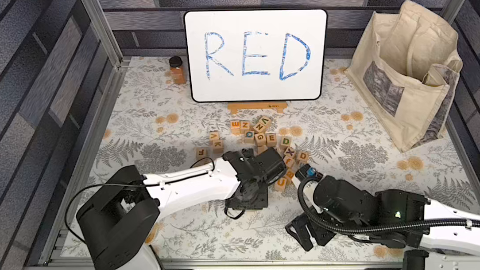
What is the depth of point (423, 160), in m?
0.962
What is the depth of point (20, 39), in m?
0.757
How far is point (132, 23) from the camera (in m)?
1.154
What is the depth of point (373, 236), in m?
0.524
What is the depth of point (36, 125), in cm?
81.8
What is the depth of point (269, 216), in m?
0.860
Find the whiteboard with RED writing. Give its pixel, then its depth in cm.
(234, 55), 97.9 cm
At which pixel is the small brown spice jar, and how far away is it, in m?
(177, 71), 1.101 m
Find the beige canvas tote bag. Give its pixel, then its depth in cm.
(404, 65), 105.4 cm
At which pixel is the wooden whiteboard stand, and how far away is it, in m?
(234, 106), 1.058 m
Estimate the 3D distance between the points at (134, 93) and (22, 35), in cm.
41.5
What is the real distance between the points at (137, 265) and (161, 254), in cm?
26.2
